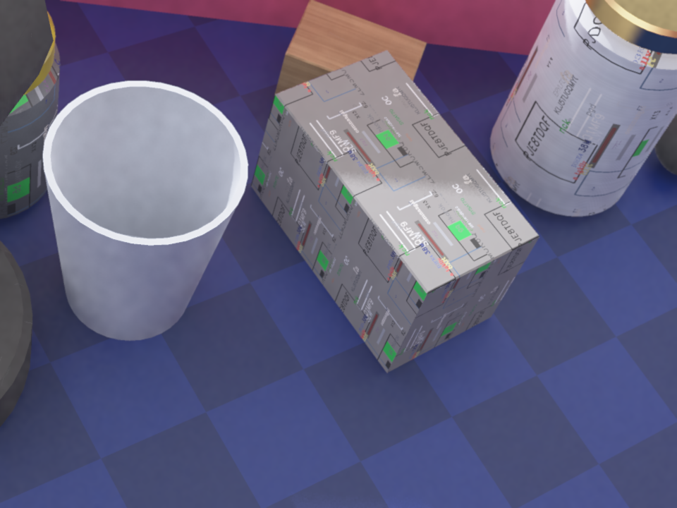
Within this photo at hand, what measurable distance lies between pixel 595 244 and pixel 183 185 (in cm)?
23.4

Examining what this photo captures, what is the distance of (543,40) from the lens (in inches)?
25.79

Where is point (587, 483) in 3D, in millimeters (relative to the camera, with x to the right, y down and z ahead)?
(119, 110, 631)

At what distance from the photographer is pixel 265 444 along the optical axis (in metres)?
0.61

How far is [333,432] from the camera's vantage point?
0.62 m

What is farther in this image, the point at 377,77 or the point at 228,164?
the point at 377,77

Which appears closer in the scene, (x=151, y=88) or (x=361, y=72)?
(x=151, y=88)

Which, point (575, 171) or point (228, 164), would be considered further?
point (575, 171)

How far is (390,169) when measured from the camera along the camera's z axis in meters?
0.61

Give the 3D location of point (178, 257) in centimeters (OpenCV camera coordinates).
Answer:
(-6.7, 0.2, 54.9)

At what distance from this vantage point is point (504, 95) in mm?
758

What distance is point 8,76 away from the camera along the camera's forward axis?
445 mm

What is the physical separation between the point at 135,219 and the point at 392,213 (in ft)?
0.42

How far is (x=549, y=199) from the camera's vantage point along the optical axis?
70.2 cm

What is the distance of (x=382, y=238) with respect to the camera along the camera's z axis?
0.59 m

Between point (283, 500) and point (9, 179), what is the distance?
0.19 m

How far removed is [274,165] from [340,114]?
4.9 centimetres
